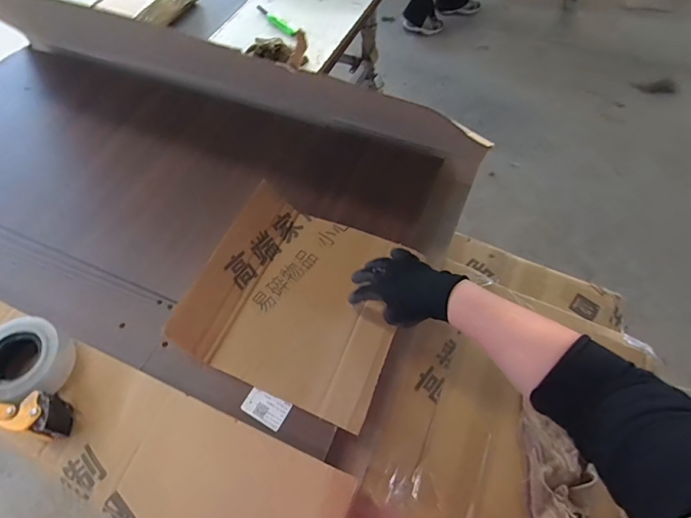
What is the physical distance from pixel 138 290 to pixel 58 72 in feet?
2.437

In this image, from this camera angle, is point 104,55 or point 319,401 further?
point 104,55

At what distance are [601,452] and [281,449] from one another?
32.4cm

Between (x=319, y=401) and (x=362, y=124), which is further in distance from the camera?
(x=362, y=124)

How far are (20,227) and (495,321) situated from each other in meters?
0.787

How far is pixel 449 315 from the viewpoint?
0.460 metres

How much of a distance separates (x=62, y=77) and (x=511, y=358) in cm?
117.1

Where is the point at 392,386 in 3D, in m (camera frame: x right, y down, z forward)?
(0.067, 0.187, 0.604)

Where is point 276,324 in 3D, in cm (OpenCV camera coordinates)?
(-10.1, 9.6, 59.1)

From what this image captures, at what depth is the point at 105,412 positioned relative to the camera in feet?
1.724

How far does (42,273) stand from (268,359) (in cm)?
40.6

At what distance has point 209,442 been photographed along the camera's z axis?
490 mm

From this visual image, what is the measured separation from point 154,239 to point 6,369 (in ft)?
0.955

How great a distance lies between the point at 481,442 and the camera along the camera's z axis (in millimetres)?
602

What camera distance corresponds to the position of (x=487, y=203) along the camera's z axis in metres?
1.712

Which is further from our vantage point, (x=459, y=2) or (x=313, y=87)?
(x=459, y=2)

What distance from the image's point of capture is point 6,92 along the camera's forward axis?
3.191 ft

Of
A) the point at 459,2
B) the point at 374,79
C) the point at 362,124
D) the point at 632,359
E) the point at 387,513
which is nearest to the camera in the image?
the point at 387,513

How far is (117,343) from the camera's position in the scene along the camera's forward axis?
58.4cm

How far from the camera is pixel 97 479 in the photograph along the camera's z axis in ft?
1.601

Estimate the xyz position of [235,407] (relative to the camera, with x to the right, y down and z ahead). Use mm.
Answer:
(-147, 197, 538)

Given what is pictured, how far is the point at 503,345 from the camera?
0.429m

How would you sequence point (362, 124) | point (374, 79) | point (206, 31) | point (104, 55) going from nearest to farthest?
1. point (362, 124)
2. point (104, 55)
3. point (206, 31)
4. point (374, 79)
